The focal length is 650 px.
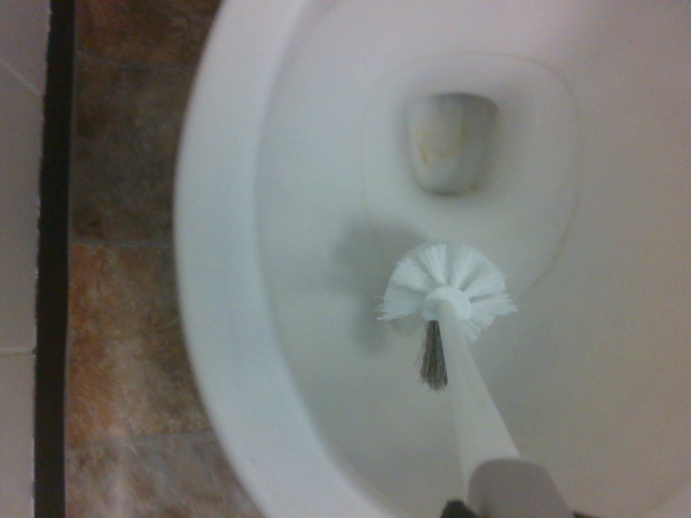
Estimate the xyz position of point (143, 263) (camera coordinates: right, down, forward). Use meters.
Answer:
(-0.194, 0.012, 0.628)

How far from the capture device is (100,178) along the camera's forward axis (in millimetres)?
641

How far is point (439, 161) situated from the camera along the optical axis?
20.01 inches

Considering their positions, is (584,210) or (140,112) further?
(140,112)

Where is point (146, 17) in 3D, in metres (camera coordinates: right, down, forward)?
(-0.201, -0.235, 0.664)

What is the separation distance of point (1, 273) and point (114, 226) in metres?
0.106

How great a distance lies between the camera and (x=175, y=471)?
0.600 metres

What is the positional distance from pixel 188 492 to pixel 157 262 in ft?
0.700

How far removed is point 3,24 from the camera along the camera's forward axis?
613 millimetres

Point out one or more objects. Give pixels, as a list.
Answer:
- stained drain [452, 140]
- bristles [445, 288]

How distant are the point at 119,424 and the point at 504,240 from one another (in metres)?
0.384

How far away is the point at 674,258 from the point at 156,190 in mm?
461

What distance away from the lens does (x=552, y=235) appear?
1.553ft

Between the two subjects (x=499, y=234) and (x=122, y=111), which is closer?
(x=499, y=234)

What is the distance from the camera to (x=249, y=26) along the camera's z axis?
0.310m

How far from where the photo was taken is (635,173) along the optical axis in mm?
443

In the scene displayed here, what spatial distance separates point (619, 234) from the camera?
444mm
